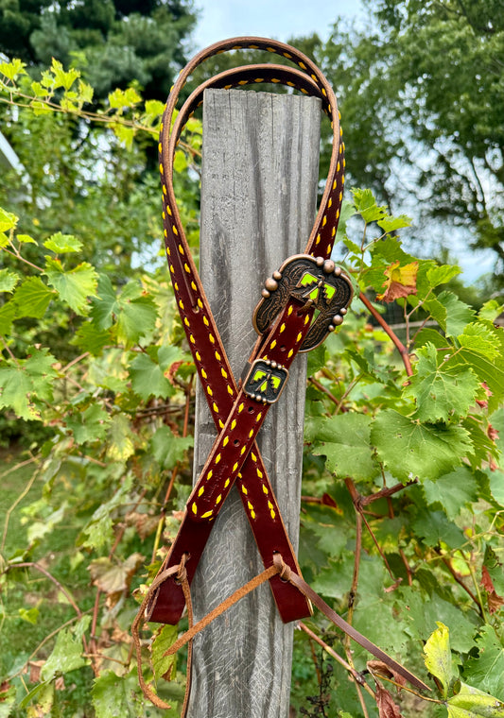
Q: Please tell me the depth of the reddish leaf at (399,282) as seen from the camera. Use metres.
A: Depth: 0.59 metres.
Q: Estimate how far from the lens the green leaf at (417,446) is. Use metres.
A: It's roughly 0.49 metres from the lens.
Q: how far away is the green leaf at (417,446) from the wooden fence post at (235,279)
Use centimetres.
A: That's roughly 21 centimetres.
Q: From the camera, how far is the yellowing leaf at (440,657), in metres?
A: 0.43 metres from the camera.
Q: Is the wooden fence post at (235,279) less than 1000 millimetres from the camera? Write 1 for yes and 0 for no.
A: 1
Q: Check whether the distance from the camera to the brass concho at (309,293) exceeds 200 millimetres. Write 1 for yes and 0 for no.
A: 1
